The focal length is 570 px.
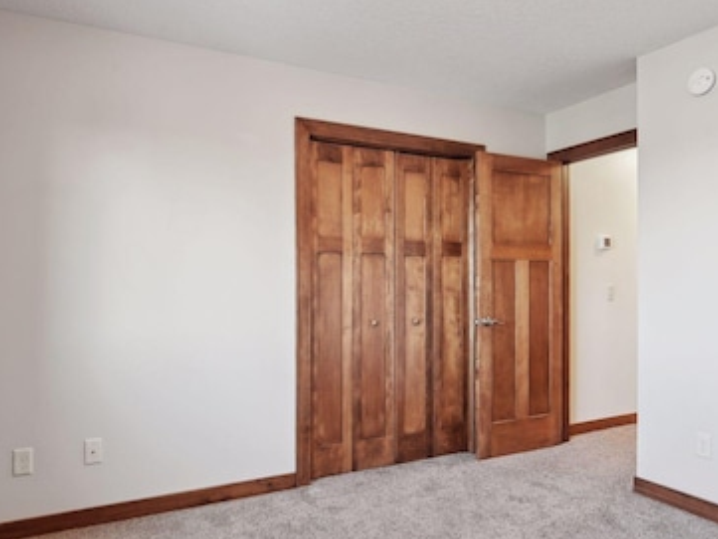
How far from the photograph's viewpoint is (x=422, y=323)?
148 inches

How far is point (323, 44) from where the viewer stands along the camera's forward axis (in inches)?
122

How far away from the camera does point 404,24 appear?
2857 mm

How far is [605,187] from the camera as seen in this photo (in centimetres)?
460

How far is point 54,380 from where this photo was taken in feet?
8.70

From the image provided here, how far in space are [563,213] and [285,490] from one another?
2691 mm

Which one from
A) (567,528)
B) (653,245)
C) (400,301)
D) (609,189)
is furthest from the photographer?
(609,189)

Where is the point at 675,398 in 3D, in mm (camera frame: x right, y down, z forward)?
(1672, 689, 2946)

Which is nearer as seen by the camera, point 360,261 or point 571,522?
point 571,522

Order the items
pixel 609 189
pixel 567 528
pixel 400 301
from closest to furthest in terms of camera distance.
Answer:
pixel 567 528
pixel 400 301
pixel 609 189

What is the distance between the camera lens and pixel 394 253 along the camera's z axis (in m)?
3.67

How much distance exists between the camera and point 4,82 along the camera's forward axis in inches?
105

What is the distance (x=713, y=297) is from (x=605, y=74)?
4.91 feet

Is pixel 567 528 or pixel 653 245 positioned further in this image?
pixel 653 245

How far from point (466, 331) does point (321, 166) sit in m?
1.48

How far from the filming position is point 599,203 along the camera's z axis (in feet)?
15.0

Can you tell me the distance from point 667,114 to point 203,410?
291cm

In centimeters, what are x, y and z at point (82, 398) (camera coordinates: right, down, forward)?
(-132, 63, 270)

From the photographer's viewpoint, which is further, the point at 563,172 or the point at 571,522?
the point at 563,172

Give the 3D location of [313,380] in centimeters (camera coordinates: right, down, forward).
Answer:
(-27, 68, 337)

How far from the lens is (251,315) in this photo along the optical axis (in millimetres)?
3143

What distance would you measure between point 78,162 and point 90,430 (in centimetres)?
128

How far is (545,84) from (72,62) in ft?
8.77
